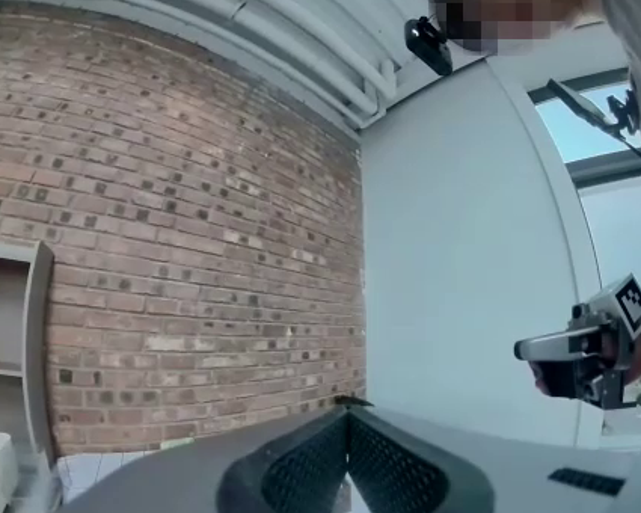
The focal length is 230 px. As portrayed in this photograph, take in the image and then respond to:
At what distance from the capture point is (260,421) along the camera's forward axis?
0.740 metres

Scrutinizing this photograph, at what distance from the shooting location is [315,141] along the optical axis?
1.380m

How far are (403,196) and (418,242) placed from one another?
31.8 centimetres

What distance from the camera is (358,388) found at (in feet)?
3.682

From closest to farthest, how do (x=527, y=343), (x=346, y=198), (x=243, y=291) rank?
(x=527, y=343) → (x=243, y=291) → (x=346, y=198)

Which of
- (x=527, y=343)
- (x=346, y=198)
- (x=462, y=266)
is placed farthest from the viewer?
(x=346, y=198)

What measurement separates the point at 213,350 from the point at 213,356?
21mm

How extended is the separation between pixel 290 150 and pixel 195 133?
0.494 metres

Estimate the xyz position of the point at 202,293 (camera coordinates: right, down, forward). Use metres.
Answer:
(-0.415, 0.120, 0.760)

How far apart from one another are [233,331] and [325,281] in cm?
52.1

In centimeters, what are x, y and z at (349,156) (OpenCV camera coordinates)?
(19.2, -71.5, 158.2)

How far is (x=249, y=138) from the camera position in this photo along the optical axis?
1.057 metres

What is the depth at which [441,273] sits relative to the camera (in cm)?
102.7

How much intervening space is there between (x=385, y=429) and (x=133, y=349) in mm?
805

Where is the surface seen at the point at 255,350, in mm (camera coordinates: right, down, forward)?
(-257, 358, 824)

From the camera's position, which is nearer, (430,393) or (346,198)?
(430,393)

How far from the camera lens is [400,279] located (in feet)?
3.914

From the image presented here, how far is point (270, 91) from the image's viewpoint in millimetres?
1231

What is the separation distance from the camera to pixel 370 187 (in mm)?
1532

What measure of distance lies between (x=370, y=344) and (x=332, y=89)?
1564mm

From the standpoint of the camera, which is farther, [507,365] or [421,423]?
[421,423]

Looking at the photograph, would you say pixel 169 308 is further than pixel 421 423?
No

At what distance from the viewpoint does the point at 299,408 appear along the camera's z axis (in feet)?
2.833
